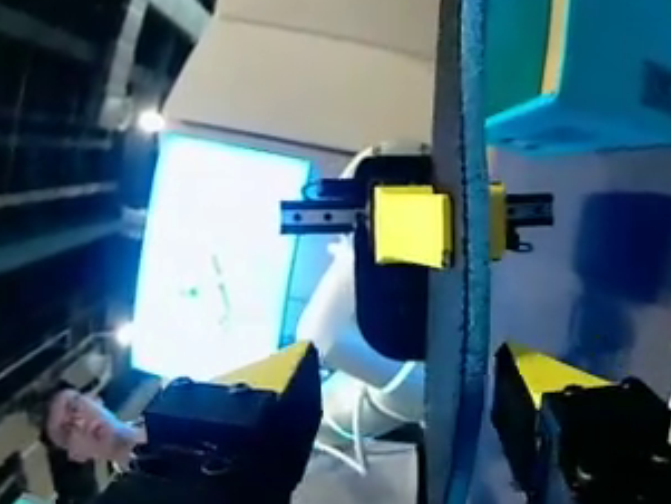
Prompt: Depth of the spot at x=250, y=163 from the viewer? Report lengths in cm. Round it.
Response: 186 centimeters.

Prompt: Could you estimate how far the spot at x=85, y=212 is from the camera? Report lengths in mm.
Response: 5431 millimeters.

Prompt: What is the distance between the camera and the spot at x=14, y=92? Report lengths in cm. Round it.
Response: 382 centimeters.

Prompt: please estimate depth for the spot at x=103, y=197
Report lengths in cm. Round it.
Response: 568 centimeters.

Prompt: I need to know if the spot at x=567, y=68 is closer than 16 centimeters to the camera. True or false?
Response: False.

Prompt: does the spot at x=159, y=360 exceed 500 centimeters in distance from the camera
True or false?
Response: False.

